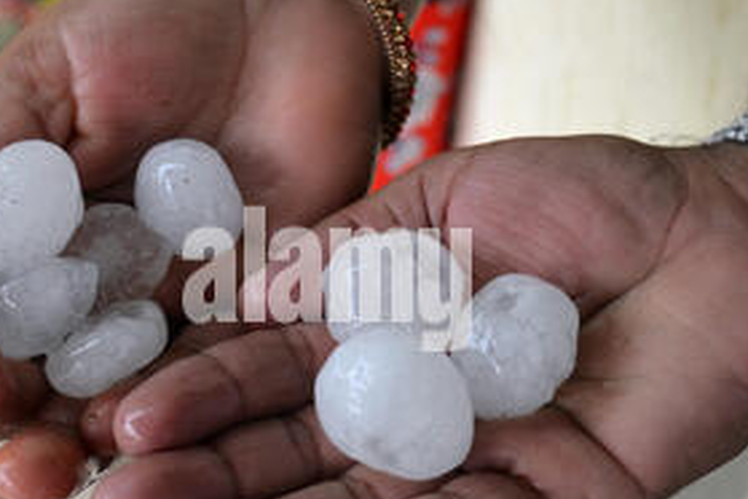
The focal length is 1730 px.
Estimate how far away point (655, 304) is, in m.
0.419
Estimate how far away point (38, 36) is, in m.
0.464
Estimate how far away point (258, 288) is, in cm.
44.0
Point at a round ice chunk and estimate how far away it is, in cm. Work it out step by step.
Position in the image: (395, 406)
Edge pixels: (328, 360), (467, 452)
Span in pixels = √((467 - 328)² + (452 - 360)²) = 167 px
Real span ≈ 3.9 cm
Distance from the camera = focal length × real span / span in pixels = 1730 × 3.9 / 167 = 40.4 cm
